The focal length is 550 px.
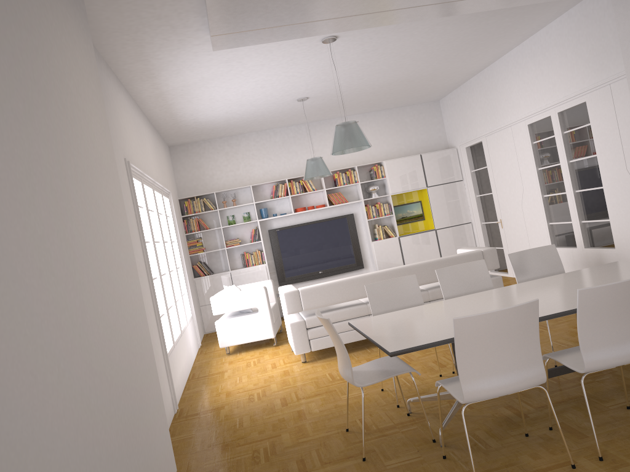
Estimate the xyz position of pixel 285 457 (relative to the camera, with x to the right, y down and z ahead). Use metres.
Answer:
(-0.20, 1.60, 3.75)

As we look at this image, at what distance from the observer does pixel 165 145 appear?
31.2 ft

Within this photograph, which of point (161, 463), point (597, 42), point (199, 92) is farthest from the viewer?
point (199, 92)

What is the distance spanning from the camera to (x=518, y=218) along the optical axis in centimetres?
878

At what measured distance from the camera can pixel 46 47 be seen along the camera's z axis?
8.90 ft

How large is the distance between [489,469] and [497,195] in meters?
6.88

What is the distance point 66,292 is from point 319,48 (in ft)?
15.4

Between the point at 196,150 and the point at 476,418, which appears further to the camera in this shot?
the point at 196,150

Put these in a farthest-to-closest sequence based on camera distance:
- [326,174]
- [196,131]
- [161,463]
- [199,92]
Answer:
1. [196,131]
2. [326,174]
3. [199,92]
4. [161,463]

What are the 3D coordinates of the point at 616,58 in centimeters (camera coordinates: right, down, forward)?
(333, -183, 602)

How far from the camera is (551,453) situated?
3.09 meters

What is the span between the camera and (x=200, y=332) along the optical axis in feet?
30.0

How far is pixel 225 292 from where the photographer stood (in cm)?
784

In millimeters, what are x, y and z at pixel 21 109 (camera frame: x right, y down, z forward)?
(-1177, -462, 2190)

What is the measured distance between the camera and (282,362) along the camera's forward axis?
21.4 feet

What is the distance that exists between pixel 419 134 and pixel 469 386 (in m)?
8.52

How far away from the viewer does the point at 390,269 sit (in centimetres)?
637

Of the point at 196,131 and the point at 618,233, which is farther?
the point at 196,131

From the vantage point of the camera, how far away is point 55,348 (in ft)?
6.71

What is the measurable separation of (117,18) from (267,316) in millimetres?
4305

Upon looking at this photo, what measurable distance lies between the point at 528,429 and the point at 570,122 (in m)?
4.92

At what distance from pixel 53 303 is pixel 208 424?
9.85ft

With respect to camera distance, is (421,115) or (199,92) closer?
(199,92)
